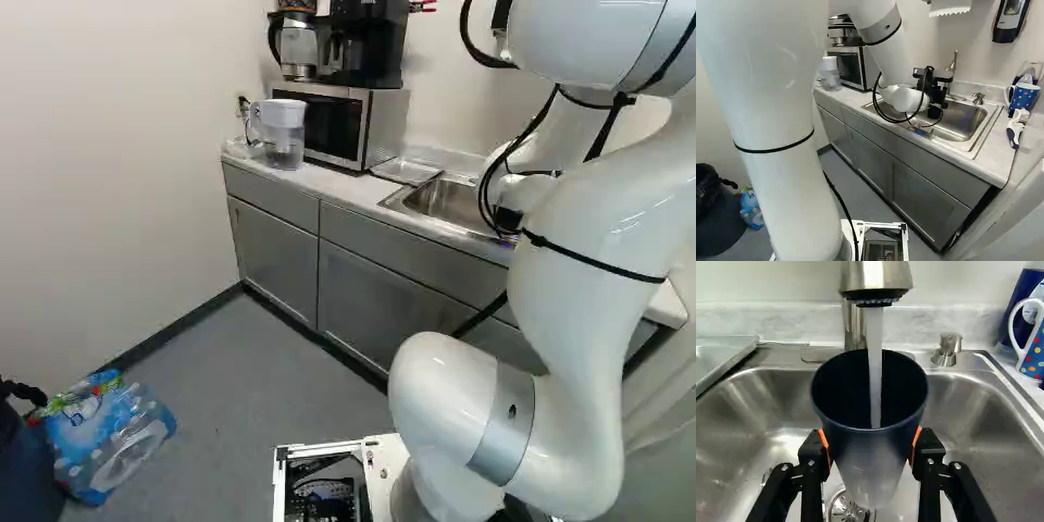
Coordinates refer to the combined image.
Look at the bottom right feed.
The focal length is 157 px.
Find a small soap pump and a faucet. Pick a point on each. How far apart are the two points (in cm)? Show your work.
Small soap pump: pixel (948, 349), depth ~ 32.2 cm
Faucet: pixel (876, 269), depth ~ 9.0 cm
Gap across the image ~ 15.9 cm
Depth gap = 32.2 - 9.0 = 23.2 cm
Total distance = sqrt(gap across the image**2 + depth gap**2) = sqrt(15.9**2 + 23.2**2) = 28.1 cm
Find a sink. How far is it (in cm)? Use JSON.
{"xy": [725, 408], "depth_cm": 30.8}
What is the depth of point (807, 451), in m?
0.120
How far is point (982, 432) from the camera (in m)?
0.311
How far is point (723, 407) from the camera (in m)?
0.304
